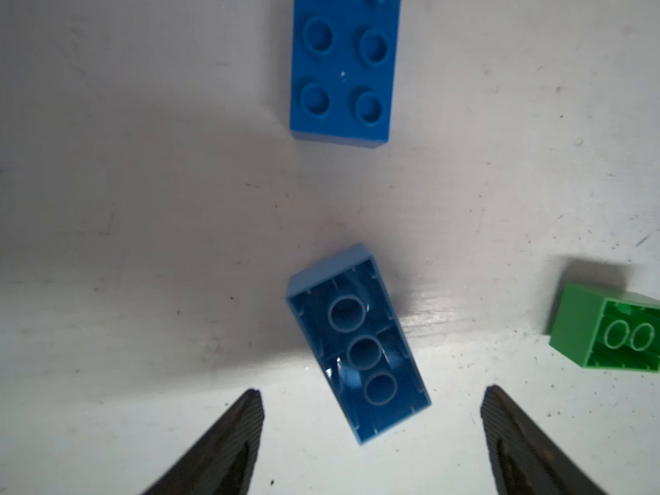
Lateral offset, tool tip to the green brick seen at column 608, row 330? A rough figure will do.
11 centimetres to the right
How far must the fingertips go to be at the studs-up blue brick seen at column 342, row 73? A rough figure will do.
10 centimetres
Compute the distance from the fingertips to the upside-down blue lego brick seen at column 357, row 342. A rough figure will do.
2 centimetres
How much more forward travel do the fingers need to be level with the green brick seen at column 608, row 330? A rough figure will do.
3 centimetres
